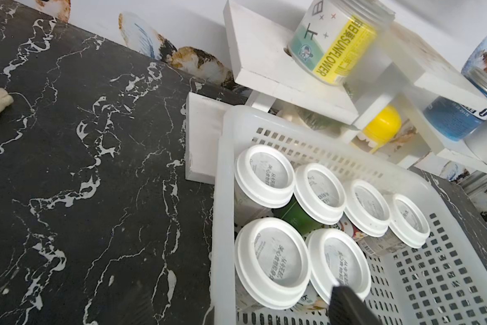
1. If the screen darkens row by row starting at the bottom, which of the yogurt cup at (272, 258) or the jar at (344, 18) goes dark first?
the yogurt cup
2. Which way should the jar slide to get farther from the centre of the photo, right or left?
right
